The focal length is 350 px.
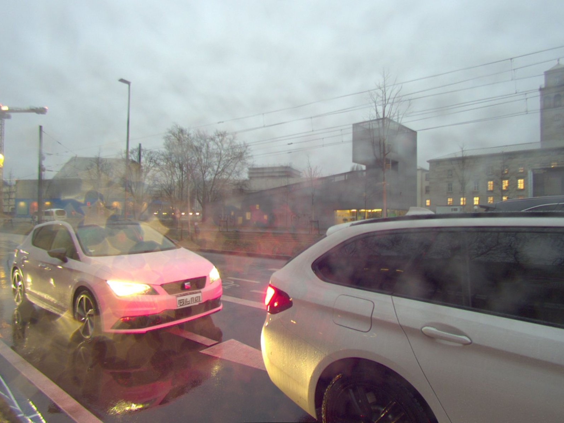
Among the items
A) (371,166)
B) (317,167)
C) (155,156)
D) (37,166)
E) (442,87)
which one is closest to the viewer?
(442,87)

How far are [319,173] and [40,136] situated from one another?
2736cm

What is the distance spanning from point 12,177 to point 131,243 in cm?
3948

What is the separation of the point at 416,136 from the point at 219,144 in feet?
147

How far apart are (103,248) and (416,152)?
4847 cm

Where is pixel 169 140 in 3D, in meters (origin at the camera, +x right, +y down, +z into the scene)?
(-24.83, -15.39, 77.92)

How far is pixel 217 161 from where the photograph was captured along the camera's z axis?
72.8 m

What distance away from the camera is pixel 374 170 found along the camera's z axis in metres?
43.1

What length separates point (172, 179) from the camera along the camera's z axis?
71.0 m

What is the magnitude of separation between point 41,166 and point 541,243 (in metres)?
40.4

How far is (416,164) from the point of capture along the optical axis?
48922mm

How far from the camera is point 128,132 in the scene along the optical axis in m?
19.5

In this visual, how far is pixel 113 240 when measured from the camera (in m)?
5.93

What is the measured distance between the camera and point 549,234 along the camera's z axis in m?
1.66

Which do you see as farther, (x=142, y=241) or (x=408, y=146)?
(x=408, y=146)

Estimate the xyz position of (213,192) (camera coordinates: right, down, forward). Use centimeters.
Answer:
(-1509, -393, 7741)

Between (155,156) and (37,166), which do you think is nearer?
(37,166)

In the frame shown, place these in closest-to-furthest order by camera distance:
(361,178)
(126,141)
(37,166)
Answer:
(126,141), (37,166), (361,178)

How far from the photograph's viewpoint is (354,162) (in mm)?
45144

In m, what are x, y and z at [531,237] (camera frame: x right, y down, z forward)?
(1.18, 0.12, 1.65)

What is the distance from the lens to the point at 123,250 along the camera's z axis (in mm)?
5956

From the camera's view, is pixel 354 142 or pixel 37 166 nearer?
pixel 37 166

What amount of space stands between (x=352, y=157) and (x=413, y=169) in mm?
9676
